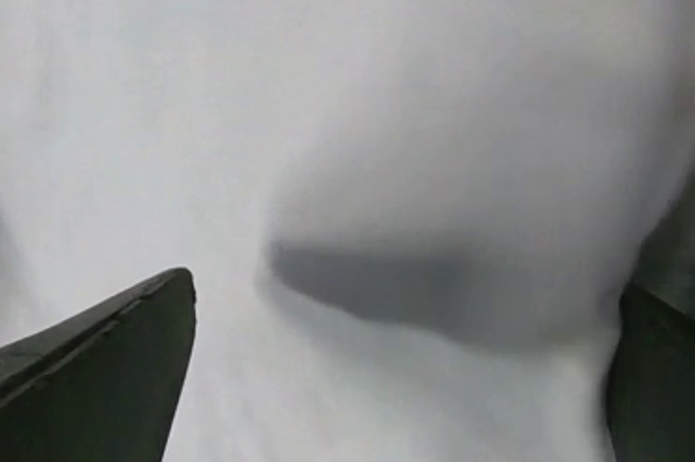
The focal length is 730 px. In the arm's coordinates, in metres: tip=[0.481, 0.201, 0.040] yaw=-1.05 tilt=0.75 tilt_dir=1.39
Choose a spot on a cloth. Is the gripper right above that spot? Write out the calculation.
Cloth: at (218, 13)
Spot straight below the gripper: (391, 286)
Offset right in the image: about -0.045 m
Offset up in the image: about 0.051 m
Image right, in the arm's axes = (cos(yaw), sin(yaw)) = (cos(-1.05), sin(-1.05)) = (0.498, -0.867)
Image up, in the arm's axes = (-sin(yaw), cos(yaw)) = (0.867, 0.498)
Move = offset right * image right + offset up * image up = -0.045 * (0.498, -0.867) + 0.051 * (0.867, 0.498) = (0.022, 0.064) m
Target = tip + move = (0.481, 0.201) + (0.022, 0.064) = (0.503, 0.265) m
Distance to move = sqrt(0.022^2 + 0.064^2) = 0.068 m
Lined up (within 0.02 m)? 0.068 >= 0.02, so no
